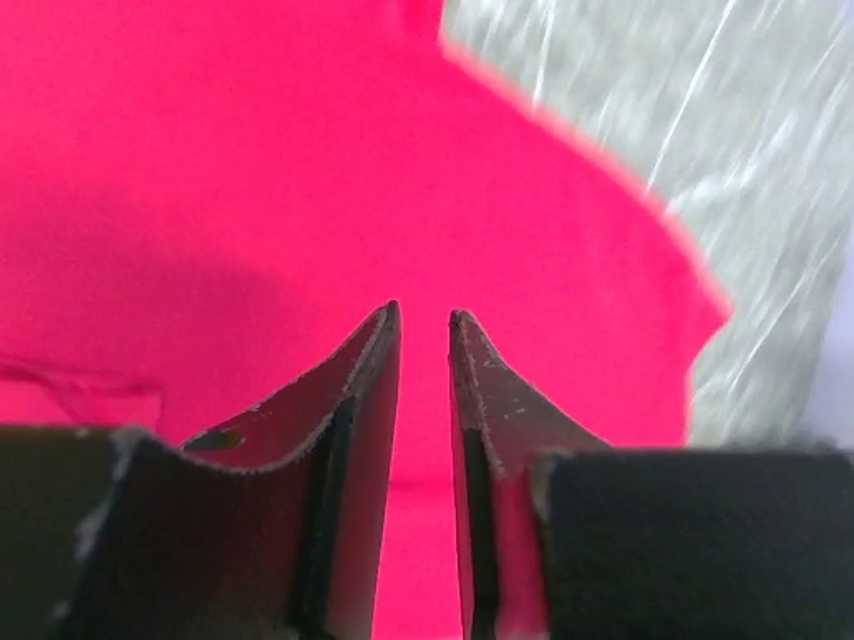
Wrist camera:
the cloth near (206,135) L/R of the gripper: Left.
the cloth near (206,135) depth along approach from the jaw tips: 129 millimeters.
